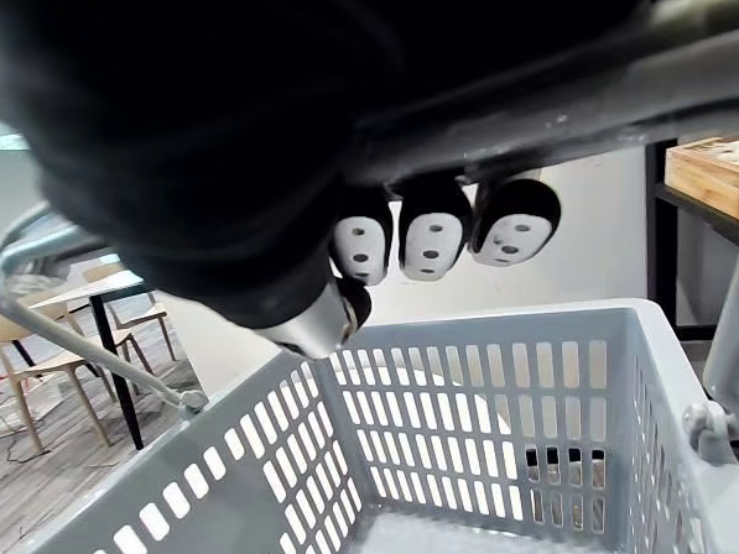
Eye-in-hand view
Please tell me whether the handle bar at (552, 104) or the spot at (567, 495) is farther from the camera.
spot at (567, 495)
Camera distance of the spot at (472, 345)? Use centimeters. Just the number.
26.6
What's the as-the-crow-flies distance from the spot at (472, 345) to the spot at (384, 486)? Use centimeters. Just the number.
16.7
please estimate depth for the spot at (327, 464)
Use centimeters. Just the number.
31.1
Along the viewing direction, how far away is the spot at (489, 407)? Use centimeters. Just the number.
27.2
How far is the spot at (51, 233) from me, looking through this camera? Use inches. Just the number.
4.4
